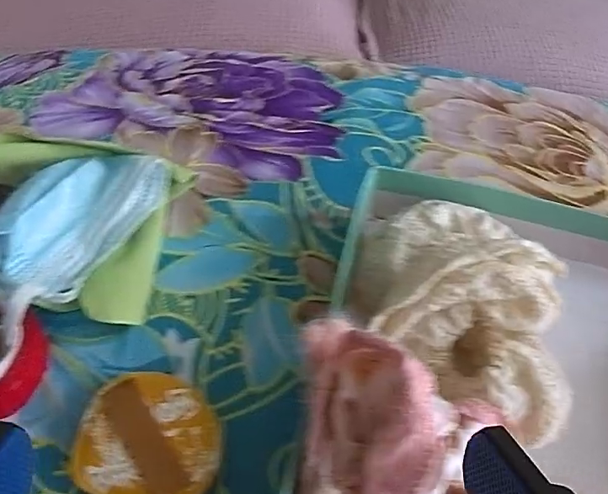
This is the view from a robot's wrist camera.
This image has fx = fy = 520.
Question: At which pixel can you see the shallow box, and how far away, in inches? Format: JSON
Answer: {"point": [571, 229], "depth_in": 9}

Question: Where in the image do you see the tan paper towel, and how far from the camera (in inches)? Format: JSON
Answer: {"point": null, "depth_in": null}

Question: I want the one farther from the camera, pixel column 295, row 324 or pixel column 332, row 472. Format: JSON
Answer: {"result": "pixel column 295, row 324"}

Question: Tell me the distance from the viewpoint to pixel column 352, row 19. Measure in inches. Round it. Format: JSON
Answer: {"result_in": 21}

